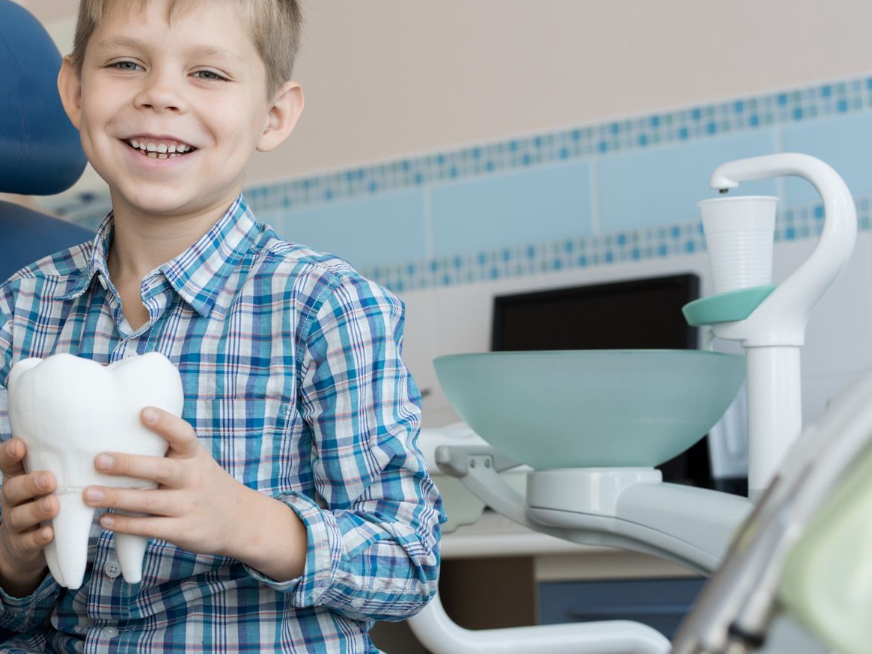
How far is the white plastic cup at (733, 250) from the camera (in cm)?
113.0
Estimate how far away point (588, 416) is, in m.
1.039
